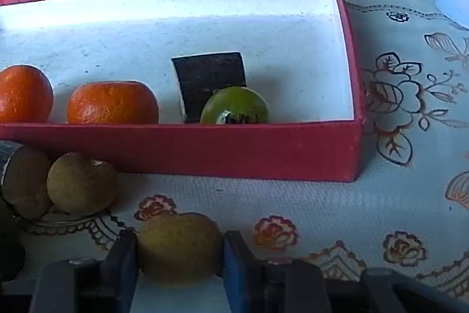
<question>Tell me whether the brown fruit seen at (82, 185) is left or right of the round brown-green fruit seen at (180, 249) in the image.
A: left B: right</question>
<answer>A</answer>
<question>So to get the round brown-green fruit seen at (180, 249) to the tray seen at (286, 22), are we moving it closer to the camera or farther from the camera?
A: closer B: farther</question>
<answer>B</answer>
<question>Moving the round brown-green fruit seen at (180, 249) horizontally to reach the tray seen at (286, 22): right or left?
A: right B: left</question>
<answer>A</answer>
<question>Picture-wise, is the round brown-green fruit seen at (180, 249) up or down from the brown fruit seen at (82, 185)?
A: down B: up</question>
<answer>A</answer>
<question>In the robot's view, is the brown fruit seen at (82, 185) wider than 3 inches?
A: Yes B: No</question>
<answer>B</answer>
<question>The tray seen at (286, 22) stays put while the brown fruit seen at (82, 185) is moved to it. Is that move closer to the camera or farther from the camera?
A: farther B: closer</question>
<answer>A</answer>
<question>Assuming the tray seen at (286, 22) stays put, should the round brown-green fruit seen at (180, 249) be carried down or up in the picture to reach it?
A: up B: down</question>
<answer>A</answer>
